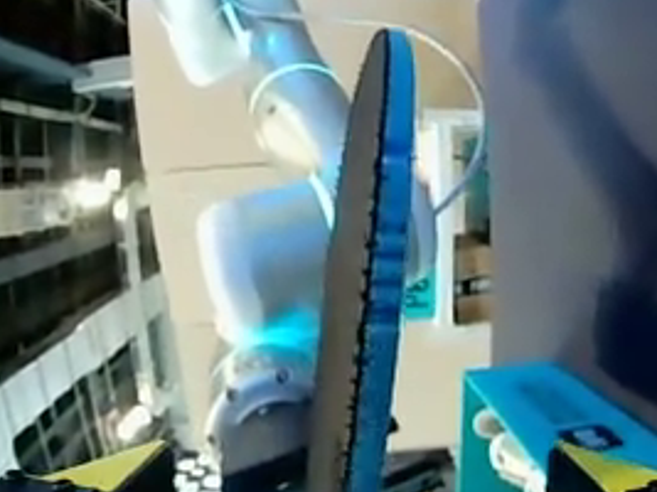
- What depth would a depth sensor at the camera report for the surface at (104,416)?
- The surface at (104,416) sits 614 centimetres from the camera.
- What's the distance from my viewpoint to the surface at (143,57)?
- The depth of the surface at (143,57) is 207 centimetres.
- Is the surface at (50,131) at less than 370 centimetres from the camera?
- No.
- Camera-to-surface at (116,143) range?
- Measured from the camera, the surface at (116,143) is 638 centimetres away.
- Where along the depth axis is the surface at (254,153), counting from the camera?
- The camera's distance to the surface at (254,153) comes out to 222 centimetres.
- Estimate the camera's range to the surface at (522,11).
- The camera is separated from the surface at (522,11) by 71 centimetres.
- Is the surface at (466,50) less than 100 centimetres out from the lens?
- No.
